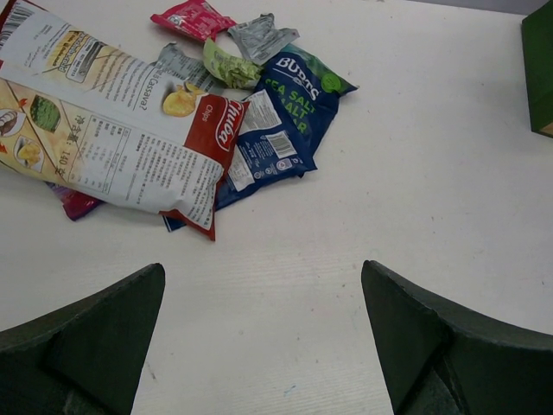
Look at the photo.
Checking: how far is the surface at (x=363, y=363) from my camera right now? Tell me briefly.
It's roughly 390 millimeters from the lens.
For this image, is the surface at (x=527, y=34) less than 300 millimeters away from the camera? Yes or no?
No.
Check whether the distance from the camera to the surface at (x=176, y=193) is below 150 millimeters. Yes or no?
No.
